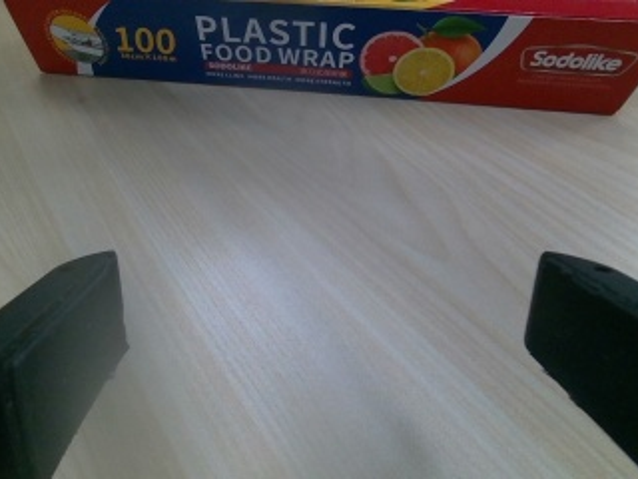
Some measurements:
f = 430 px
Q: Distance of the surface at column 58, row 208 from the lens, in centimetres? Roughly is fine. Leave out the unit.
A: 20
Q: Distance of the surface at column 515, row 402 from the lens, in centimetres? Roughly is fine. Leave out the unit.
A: 16
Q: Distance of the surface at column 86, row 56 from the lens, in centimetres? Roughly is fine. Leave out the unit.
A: 25
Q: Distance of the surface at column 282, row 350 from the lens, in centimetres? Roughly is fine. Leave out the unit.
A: 16
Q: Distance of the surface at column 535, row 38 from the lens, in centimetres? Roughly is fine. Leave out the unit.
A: 22
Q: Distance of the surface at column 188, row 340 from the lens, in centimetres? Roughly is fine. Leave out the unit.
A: 16
